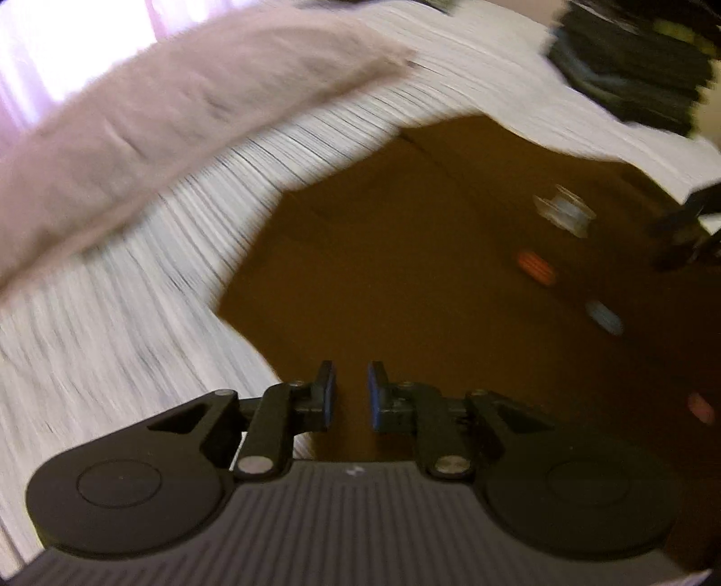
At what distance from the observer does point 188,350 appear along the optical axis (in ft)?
0.768

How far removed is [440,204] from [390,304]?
112 mm

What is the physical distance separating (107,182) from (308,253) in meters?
0.233

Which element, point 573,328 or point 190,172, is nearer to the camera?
point 573,328

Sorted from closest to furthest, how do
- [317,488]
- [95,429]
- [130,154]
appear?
[317,488] < [95,429] < [130,154]

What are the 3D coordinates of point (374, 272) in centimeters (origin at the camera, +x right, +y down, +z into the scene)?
(1.0, -2.0, 25.7)

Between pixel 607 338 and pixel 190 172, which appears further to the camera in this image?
pixel 190 172

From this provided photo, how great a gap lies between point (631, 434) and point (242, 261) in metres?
0.347

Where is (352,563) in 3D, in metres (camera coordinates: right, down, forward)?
(-0.001, 0.039, 0.039)

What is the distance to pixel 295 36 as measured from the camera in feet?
1.146

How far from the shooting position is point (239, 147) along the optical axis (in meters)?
0.329

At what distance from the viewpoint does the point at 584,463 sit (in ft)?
0.180

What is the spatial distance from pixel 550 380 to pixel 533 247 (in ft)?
0.379

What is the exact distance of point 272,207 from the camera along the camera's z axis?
297mm

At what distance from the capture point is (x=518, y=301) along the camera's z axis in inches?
9.35

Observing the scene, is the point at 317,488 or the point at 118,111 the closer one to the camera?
the point at 317,488

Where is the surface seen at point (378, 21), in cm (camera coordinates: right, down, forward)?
(3.5, -59.0, 52.9)

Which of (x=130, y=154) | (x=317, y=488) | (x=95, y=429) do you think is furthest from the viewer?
(x=130, y=154)

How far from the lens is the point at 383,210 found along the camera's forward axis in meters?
0.287

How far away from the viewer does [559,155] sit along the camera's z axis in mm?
320

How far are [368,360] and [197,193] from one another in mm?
247

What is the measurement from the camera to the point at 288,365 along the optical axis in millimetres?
224

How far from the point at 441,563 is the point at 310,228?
0.270m
